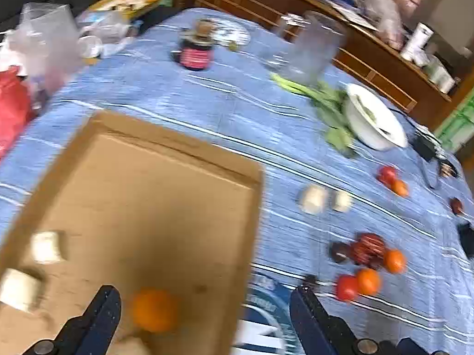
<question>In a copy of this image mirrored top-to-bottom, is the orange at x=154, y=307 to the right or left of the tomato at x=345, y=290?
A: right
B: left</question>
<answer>B: left</answer>
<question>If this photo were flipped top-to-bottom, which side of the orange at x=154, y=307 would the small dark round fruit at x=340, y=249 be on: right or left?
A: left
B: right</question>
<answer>B: right</answer>
